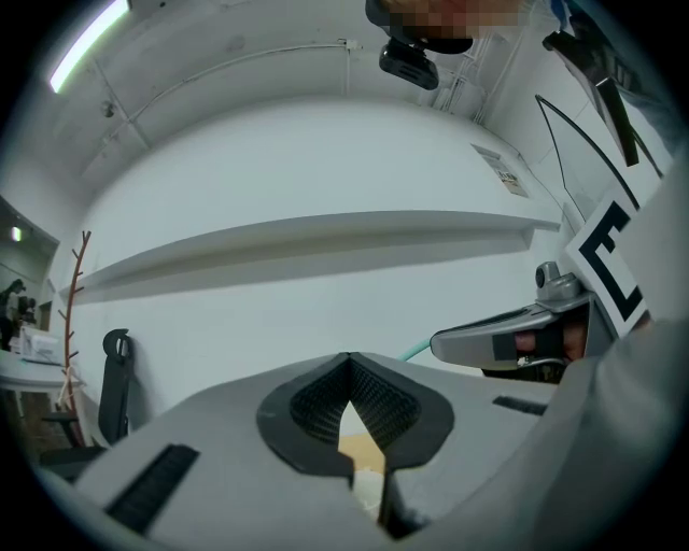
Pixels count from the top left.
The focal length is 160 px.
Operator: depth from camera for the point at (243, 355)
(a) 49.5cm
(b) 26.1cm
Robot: a
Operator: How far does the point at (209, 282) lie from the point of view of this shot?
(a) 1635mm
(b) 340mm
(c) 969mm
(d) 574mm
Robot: d
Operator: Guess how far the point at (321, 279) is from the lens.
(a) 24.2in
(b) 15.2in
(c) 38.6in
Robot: a
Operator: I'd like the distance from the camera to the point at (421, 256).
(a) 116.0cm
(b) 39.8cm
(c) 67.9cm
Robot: c
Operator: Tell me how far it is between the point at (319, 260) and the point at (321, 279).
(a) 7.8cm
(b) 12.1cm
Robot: a
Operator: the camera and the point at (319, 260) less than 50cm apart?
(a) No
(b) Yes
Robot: a
